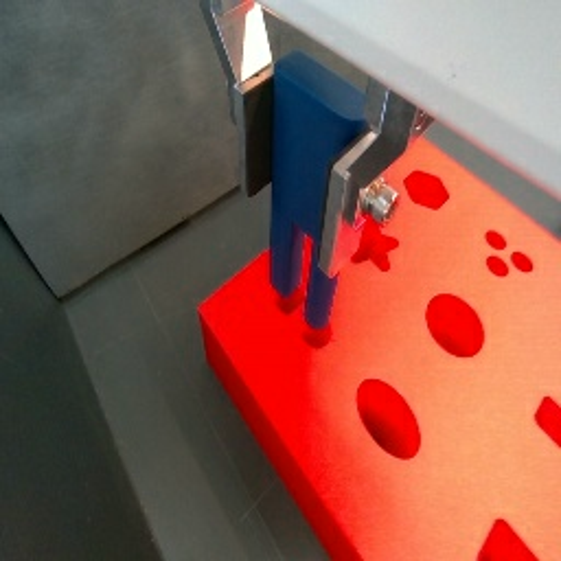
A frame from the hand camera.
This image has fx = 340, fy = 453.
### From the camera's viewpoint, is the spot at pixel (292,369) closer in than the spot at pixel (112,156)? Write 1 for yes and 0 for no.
1

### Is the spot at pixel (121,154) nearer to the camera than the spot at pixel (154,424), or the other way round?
the spot at pixel (154,424)

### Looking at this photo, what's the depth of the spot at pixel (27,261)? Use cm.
24.6 centimeters

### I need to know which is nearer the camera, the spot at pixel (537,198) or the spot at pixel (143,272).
the spot at pixel (143,272)

